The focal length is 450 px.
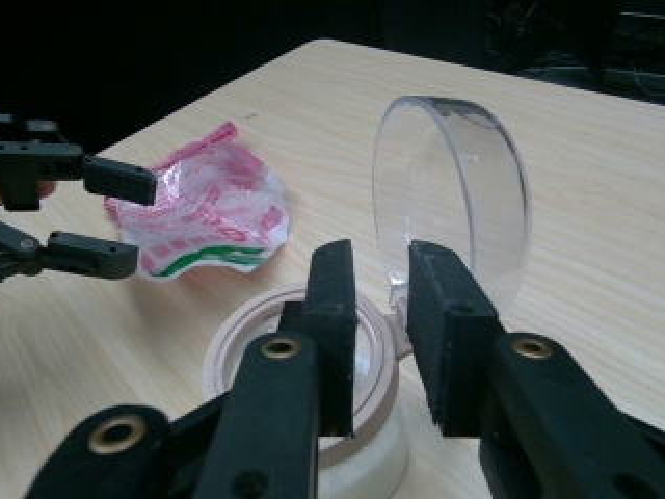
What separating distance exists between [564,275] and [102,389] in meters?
0.315

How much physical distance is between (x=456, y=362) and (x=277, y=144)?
1.428 ft

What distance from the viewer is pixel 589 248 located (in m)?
0.311

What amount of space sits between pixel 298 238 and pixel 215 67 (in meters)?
0.871

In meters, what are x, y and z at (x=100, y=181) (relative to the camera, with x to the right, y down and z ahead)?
(-0.136, -0.040, 0.268)

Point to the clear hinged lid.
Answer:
(451, 196)

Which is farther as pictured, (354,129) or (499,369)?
(354,129)

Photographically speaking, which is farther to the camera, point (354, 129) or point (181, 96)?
point (181, 96)

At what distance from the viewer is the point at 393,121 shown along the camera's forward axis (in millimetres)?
154

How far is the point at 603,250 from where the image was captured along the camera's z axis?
30.7 cm

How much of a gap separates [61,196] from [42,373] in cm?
23.6

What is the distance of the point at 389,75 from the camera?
1.821 ft

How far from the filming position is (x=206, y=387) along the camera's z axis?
178mm

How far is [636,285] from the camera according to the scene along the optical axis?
0.283 metres

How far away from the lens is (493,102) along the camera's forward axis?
0.470 metres

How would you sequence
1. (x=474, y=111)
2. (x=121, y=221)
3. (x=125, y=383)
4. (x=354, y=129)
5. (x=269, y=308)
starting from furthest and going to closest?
(x=354, y=129) → (x=121, y=221) → (x=125, y=383) → (x=269, y=308) → (x=474, y=111)

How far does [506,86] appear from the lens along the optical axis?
49.1 centimetres

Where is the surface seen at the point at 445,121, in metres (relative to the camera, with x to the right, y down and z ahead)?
(0.029, -0.033, 0.116)
